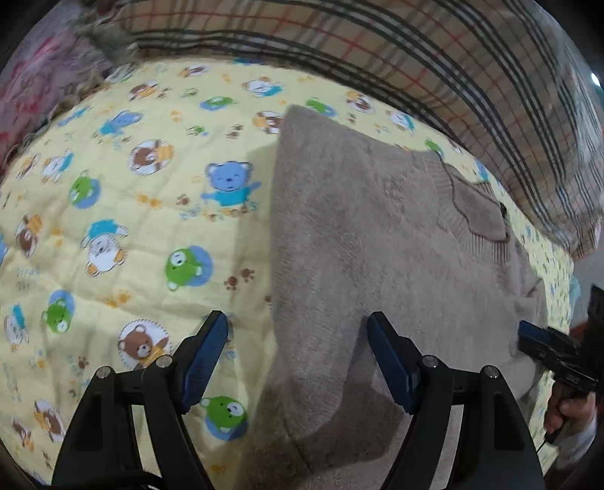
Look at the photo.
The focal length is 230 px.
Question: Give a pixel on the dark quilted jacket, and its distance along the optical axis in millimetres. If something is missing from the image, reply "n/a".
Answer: n/a

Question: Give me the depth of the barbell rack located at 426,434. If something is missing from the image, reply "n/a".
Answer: n/a

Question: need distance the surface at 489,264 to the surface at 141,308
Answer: Straight line: 266 millimetres.

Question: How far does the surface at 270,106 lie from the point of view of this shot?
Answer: Close to 158 millimetres.

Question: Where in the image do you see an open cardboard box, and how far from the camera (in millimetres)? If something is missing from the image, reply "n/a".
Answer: n/a

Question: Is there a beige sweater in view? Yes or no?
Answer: Yes

